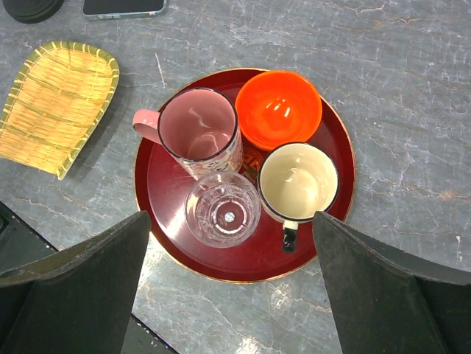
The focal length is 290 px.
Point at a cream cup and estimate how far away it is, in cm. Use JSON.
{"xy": [298, 176], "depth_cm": 39.1}
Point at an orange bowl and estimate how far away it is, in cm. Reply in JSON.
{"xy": [278, 105], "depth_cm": 39.4}
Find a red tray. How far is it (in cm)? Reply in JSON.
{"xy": [259, 259], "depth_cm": 37.7}
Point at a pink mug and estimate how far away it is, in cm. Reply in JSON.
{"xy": [195, 127], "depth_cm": 38.0}
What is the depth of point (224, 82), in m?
0.440
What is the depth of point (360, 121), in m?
0.418
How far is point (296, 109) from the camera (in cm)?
38.7
